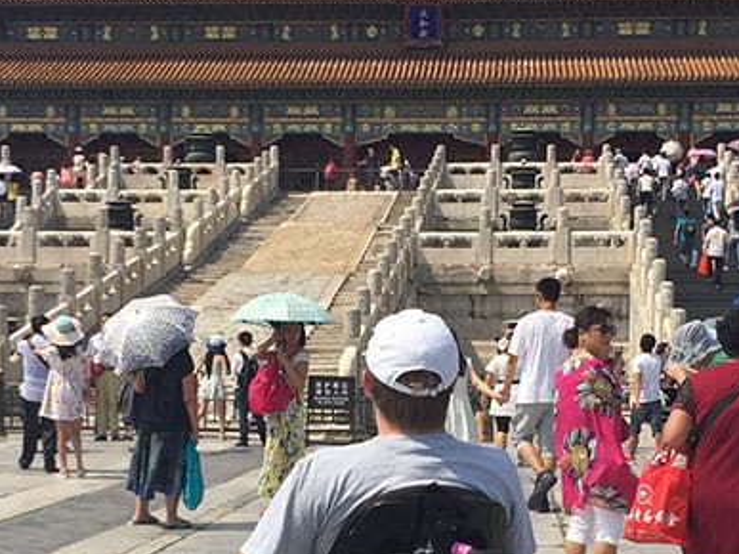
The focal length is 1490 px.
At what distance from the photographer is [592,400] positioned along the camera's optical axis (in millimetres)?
7870

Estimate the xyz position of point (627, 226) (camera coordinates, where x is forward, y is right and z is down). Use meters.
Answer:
(29.48, 5.07, -0.98)

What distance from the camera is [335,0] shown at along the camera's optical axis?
50.4 metres

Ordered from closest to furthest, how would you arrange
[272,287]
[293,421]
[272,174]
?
[293,421] → [272,287] → [272,174]

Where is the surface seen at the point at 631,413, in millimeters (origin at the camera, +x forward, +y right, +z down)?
(18229, 3223, 1679)

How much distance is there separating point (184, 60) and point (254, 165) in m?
16.1

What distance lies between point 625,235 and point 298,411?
17370mm

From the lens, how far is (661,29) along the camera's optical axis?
49.9 metres

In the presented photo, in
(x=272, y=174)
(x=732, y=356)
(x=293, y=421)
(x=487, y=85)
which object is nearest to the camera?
(x=732, y=356)

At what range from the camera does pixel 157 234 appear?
95.9 feet

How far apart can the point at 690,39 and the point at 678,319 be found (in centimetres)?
3017

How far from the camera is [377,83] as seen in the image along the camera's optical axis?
159 ft

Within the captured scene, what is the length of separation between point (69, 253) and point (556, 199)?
9763mm

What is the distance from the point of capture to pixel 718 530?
5808 mm

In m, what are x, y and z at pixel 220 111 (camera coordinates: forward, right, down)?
(49.37, -4.85, -5.33)

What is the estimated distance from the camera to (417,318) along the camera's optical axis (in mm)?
3440

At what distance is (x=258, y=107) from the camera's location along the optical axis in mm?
49397

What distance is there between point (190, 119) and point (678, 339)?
1726 inches

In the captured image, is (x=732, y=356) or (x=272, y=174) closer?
(x=732, y=356)

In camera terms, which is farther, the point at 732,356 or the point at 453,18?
the point at 453,18

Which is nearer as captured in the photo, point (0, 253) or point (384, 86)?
point (0, 253)

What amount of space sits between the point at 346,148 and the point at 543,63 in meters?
6.86

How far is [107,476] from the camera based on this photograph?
1509 cm
